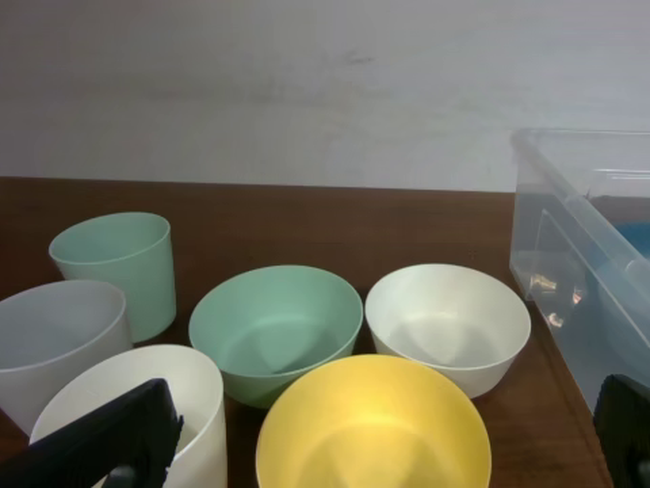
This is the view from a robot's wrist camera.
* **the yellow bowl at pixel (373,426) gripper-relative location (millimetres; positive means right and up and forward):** [-11, -157, 132]
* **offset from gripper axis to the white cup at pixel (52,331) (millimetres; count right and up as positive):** [-214, -97]
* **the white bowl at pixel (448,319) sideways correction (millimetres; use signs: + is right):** 50
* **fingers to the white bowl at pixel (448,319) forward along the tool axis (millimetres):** 242
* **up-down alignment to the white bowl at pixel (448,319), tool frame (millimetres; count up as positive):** -151
